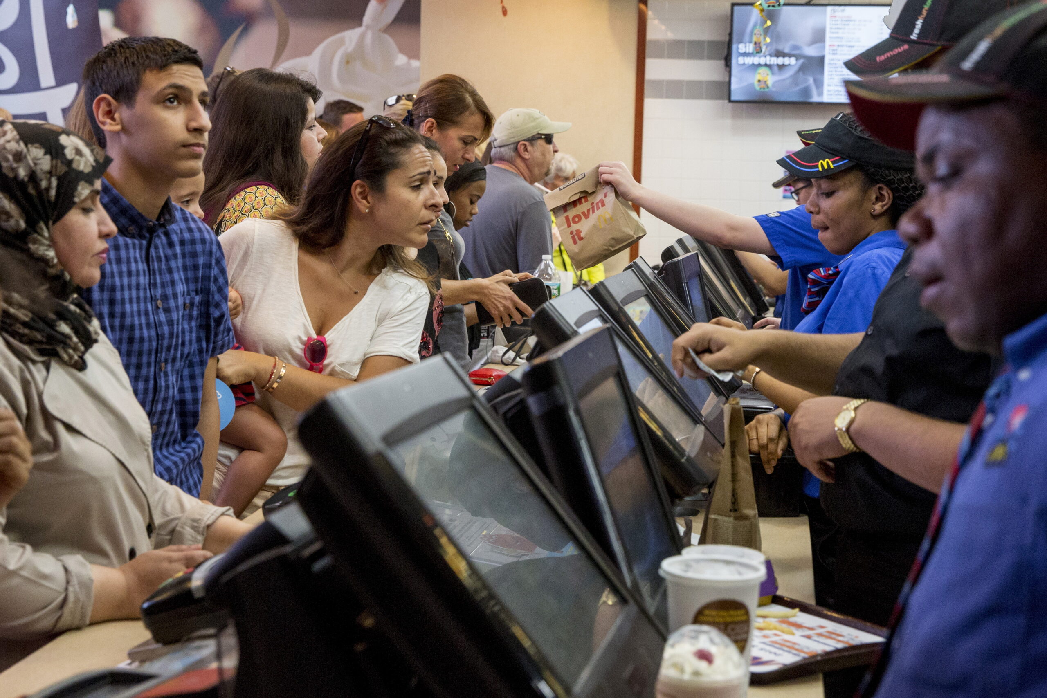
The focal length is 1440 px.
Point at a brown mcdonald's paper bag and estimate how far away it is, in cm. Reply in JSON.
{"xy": [733, 490], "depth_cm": 192.0}
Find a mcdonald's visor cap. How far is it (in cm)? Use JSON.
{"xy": [843, 153], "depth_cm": 236.7}
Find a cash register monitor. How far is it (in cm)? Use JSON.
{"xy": [604, 459], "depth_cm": 156.8}
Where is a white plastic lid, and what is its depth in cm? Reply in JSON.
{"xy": [711, 571], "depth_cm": 142.7}
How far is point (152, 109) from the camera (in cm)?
229.6
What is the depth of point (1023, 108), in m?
1.150
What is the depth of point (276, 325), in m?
2.671
